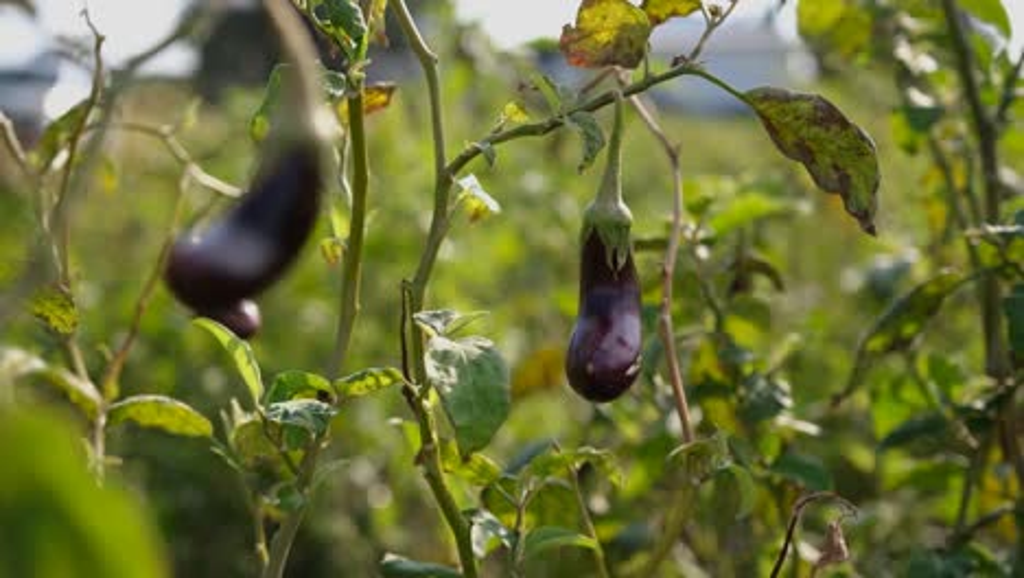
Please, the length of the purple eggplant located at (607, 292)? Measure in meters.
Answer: 0.2 m
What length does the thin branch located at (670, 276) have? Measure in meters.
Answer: 0.2 m
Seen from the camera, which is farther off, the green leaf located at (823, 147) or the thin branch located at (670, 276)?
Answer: the thin branch
